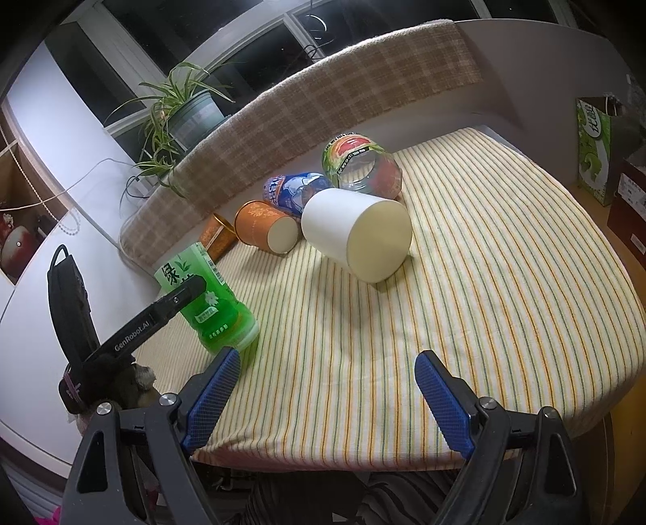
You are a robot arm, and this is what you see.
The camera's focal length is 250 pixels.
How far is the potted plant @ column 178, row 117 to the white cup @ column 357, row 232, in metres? ~0.55 metres
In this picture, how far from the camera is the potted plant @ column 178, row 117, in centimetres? ~41 centimetres
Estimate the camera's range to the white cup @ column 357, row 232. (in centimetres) ~18 centimetres
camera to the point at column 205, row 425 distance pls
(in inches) ~3 inches
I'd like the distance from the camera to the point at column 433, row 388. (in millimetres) ~89 millimetres
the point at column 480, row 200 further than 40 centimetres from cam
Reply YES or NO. NO
